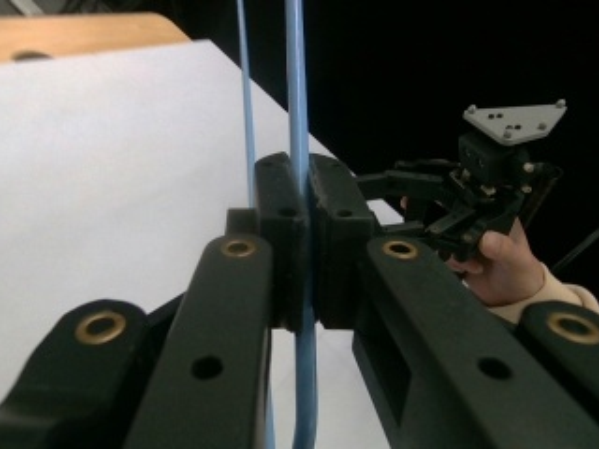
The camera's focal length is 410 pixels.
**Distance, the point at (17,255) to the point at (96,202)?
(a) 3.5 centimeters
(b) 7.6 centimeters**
(b)

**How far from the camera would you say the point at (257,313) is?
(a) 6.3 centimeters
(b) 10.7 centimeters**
(a)

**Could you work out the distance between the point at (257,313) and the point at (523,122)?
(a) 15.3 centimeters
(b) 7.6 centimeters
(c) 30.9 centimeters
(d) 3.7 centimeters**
(c)

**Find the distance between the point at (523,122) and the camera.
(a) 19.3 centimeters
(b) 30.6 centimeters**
(b)

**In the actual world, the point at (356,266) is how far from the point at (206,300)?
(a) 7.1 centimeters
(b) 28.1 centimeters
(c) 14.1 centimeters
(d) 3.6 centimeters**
(d)

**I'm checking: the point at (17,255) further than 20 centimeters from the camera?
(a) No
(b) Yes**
(b)

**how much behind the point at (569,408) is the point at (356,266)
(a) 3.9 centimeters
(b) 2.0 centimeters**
(a)

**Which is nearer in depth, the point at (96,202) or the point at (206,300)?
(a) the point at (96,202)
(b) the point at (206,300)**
(b)

